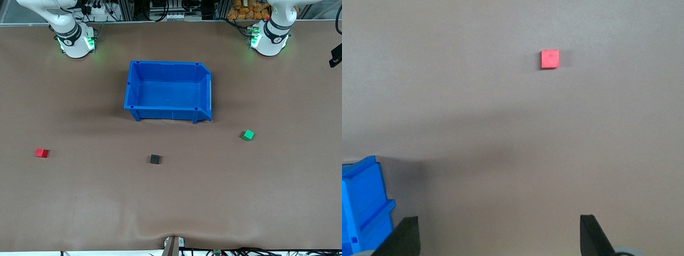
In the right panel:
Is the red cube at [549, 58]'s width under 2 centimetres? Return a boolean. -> False
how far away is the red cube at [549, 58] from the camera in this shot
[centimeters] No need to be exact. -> 55 centimetres.
